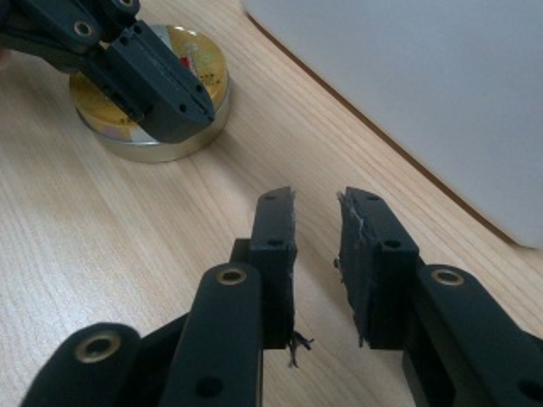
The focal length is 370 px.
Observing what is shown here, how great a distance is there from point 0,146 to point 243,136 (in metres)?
0.113

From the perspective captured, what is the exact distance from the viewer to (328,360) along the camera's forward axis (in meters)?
0.128

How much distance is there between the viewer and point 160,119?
13.0cm

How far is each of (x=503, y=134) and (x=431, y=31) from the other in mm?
44

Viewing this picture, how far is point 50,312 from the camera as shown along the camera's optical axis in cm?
13.5

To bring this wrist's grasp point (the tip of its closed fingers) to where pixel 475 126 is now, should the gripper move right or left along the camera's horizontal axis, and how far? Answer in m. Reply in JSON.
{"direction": "right", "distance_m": 0.064}

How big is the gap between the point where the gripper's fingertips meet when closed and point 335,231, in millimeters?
45

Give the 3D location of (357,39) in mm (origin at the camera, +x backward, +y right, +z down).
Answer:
(-160, 38, -72)

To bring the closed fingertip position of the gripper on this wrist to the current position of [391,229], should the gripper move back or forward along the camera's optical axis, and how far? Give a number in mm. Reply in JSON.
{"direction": "back", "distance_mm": 32}

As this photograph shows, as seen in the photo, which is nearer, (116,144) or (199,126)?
(199,126)

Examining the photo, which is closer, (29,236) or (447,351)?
(447,351)

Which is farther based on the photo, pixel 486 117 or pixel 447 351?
pixel 486 117

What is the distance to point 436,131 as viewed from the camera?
0.488 ft

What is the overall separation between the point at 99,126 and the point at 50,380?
0.415 ft

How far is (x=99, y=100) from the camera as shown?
0.514ft

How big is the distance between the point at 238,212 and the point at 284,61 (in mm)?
101

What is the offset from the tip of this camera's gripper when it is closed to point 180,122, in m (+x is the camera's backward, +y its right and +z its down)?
(-0.016, -0.043, -0.034)

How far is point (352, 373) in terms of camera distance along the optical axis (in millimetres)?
126

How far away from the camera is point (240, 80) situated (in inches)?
7.87

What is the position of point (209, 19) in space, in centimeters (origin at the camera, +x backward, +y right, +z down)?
(-22.8, -3.8, -11.4)

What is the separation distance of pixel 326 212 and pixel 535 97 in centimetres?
8.3

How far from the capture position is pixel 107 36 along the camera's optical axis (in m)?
0.127

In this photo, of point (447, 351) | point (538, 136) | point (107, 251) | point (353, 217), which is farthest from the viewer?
point (107, 251)

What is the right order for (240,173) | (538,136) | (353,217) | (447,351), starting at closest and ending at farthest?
(447,351) < (353,217) < (538,136) < (240,173)

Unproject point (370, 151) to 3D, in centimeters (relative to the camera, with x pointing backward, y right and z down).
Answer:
(-17.6, 4.8, -2.5)

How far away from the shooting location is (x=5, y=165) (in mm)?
169
